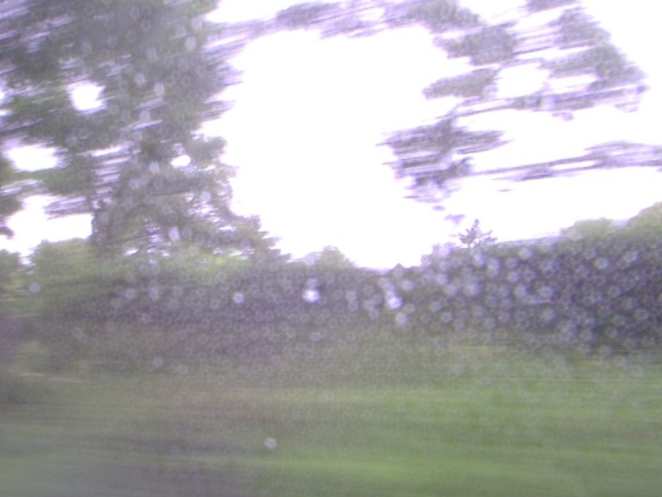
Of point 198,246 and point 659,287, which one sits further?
point 198,246

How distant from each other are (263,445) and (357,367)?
0.41 meters

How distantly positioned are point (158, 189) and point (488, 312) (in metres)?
9.11

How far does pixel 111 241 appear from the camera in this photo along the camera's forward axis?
16999 mm

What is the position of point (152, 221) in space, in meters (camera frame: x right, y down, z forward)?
(-3.77, -0.55, 17.24)

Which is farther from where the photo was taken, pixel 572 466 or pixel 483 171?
pixel 483 171

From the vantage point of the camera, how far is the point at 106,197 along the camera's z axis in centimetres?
1537

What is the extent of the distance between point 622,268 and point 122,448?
307 inches

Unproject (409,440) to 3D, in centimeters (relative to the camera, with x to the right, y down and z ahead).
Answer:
(20, 47, 207)

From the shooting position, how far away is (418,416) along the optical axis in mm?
2100

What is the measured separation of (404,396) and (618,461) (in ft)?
2.07

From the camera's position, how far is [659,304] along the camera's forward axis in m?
9.34

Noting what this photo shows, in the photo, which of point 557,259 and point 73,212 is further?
point 73,212

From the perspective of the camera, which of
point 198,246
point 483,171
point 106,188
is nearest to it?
point 483,171

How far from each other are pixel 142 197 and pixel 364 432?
16.0m

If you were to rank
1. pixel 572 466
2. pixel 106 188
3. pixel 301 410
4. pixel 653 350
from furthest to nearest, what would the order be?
1. pixel 106 188
2. pixel 653 350
3. pixel 572 466
4. pixel 301 410

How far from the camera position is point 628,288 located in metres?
9.49

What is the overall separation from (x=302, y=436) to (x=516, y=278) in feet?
27.0

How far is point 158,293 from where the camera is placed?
41.3 feet

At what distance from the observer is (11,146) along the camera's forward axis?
16.8ft

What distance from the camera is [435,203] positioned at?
13141mm

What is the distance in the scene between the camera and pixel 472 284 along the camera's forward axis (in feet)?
33.8

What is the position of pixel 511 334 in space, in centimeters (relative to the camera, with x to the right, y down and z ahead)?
(214, 101, 1009)
